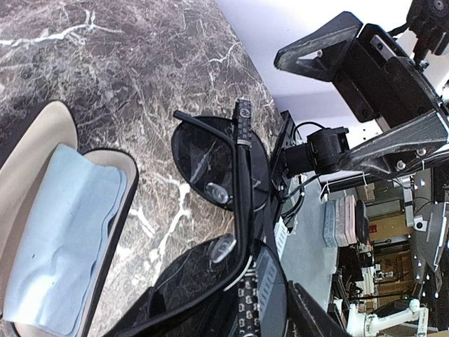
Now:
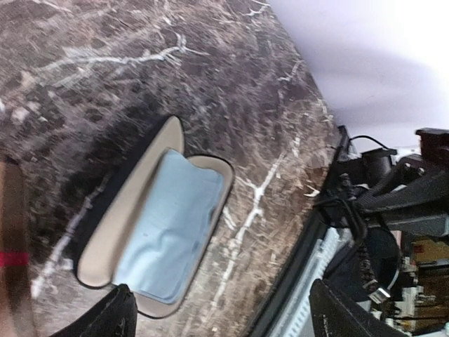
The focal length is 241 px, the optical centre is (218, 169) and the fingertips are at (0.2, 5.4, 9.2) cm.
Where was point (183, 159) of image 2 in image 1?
[77, 155]
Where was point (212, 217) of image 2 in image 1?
[110, 228]
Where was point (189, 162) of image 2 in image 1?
[86, 159]
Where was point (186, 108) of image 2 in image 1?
[88, 94]
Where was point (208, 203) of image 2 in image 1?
[109, 209]
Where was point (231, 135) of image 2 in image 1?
[146, 123]
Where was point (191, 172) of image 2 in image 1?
[88, 171]
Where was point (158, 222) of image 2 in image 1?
[49, 239]
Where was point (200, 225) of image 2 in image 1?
[99, 238]
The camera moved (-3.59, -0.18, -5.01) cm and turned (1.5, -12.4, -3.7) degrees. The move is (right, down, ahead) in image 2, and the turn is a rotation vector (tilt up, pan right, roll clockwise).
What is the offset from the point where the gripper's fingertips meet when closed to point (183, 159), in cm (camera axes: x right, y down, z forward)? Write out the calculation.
Same point in image 1: (77, 155)
Lens distortion: too large to triangulate
Estimated depth ≈ 23.8 cm
Right of the camera = (x − centre x) × depth / focal length = (183 − 218) × 23.8 / 241 = -3.5 cm
Down from the camera = (y − centre y) × depth / focal length = (159 − 169) × 23.8 / 241 = -1.0 cm
Offset = (right, down, depth) − fingertips = (-3.5, -1.0, 23.8) − (0.2, 5.4, 9.2) = (-3.7, -6.4, 14.6) cm
If I closed now, would that point be between the fingertips? no
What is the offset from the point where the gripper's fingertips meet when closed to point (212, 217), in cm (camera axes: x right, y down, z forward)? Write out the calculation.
Same point in image 1: (110, 228)
Lens distortion: too large to triangulate
Estimated depth ≈ 21.0 cm
Right of the camera = (x − centre x) × depth / focal length = (212 − 218) × 21.0 / 241 = -0.5 cm
Down from the camera = (y − centre y) × depth / focal length = (217 − 169) × 21.0 / 241 = 4.2 cm
Offset = (right, down, depth) − fingertips = (-0.5, 4.2, 21.0) − (0.2, 5.4, 9.2) = (-0.7, -1.2, 11.8) cm
If I closed now, would that point be between the fingertips? no
